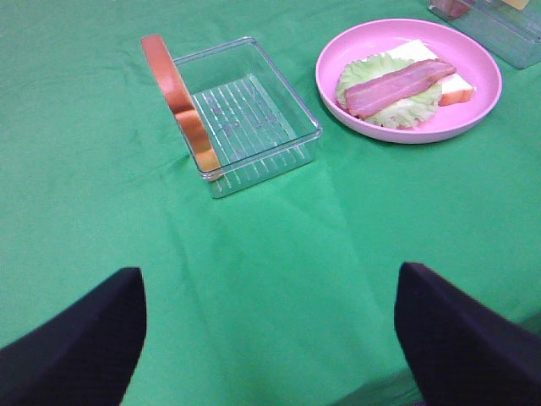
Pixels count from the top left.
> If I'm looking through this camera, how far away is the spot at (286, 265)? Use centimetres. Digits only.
38.6
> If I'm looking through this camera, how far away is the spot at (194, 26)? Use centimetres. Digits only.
63.9
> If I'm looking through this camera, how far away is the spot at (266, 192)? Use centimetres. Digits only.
43.8
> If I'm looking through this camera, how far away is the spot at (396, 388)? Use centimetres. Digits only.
32.5
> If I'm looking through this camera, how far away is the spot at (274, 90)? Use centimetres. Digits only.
50.6
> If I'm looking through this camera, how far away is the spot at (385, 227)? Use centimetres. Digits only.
40.3
